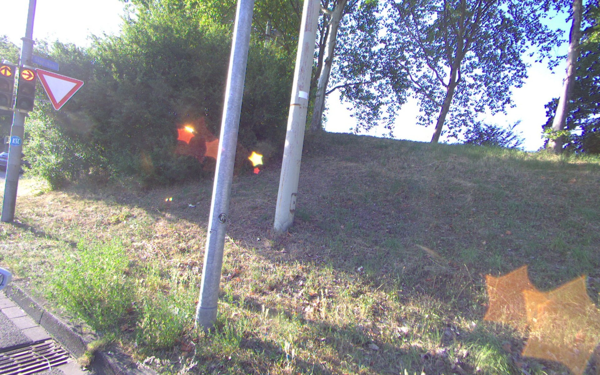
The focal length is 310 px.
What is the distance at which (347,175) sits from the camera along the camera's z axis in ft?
29.3

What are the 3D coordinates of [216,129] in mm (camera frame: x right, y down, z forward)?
(-2597, -1946, 9447)

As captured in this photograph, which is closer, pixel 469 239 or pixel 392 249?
pixel 392 249

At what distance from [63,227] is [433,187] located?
8503 millimetres

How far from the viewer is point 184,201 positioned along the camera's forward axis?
7.55m

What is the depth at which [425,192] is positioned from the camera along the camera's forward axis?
24.8 ft

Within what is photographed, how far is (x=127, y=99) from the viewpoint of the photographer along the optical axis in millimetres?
8564

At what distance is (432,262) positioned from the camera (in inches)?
181

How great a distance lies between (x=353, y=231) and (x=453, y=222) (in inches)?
82.7

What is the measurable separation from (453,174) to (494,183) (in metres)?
1.07

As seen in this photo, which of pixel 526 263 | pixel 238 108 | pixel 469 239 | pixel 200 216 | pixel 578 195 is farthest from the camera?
pixel 578 195

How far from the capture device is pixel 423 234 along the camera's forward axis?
5.56 metres

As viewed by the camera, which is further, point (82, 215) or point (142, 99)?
point (142, 99)

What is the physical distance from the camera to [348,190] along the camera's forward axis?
7.78 m

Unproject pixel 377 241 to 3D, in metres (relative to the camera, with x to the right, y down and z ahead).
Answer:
(1.33, 0.76, 5.36)

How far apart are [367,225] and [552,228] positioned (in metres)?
3.38

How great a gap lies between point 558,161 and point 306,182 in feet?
24.1

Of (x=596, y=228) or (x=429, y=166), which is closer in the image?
(x=596, y=228)

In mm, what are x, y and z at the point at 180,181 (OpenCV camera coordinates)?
(-3514, -396, 8961)

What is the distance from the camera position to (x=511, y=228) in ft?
18.8

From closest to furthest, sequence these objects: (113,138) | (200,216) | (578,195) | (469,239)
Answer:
(469,239) < (200,216) < (578,195) < (113,138)

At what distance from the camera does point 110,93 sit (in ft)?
27.7

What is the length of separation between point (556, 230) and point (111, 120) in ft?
34.0
